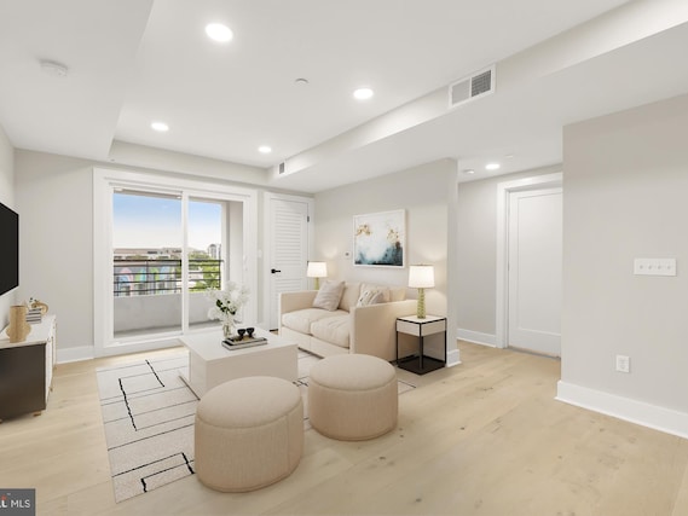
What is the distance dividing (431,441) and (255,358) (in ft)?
5.06

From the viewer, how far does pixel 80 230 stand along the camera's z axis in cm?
396

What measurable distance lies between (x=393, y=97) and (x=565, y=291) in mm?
2193

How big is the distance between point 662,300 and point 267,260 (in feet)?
14.9

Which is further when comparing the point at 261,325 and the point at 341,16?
the point at 261,325

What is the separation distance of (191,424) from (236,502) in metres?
0.98

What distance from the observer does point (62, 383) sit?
3.24 m

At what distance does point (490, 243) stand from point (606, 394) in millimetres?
2470

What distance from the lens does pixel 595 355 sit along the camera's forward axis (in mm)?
2807

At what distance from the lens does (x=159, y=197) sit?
217 inches

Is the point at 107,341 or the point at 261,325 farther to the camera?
the point at 261,325

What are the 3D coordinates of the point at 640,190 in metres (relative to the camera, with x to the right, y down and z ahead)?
(2.17, -0.50, 2.58)

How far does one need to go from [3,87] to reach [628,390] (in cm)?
498

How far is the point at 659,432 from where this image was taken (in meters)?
2.44

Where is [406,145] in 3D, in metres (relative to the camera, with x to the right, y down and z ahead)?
(0.61, -1.10, 3.41)

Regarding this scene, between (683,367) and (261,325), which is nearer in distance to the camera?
(683,367)

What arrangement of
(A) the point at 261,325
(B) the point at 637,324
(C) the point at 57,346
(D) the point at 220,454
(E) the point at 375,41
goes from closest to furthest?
1. (D) the point at 220,454
2. (E) the point at 375,41
3. (B) the point at 637,324
4. (C) the point at 57,346
5. (A) the point at 261,325

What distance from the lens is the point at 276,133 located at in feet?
12.3

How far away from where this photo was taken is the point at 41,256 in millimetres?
3743

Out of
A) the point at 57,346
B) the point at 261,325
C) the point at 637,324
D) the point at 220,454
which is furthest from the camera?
the point at 261,325

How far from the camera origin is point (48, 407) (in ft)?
8.95

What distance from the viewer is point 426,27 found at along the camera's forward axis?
2.02 meters

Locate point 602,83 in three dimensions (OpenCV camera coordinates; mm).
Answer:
(1652, -1113, 2242)
